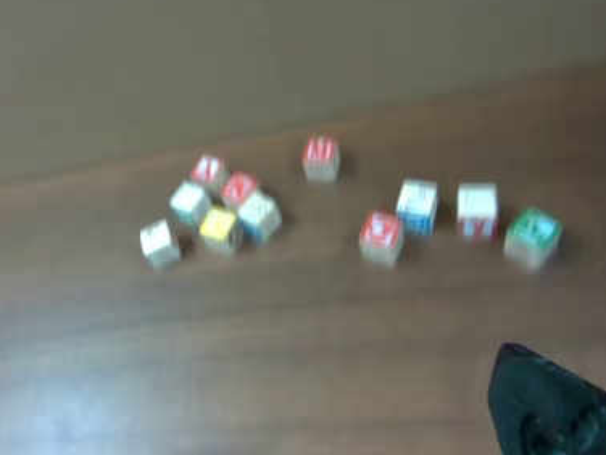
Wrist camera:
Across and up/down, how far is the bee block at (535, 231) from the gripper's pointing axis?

23.4cm right / 14.0cm down.

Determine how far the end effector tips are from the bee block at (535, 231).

39.6cm.

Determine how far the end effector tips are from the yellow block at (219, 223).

41.9cm.

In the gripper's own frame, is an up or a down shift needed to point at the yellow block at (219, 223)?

Down.

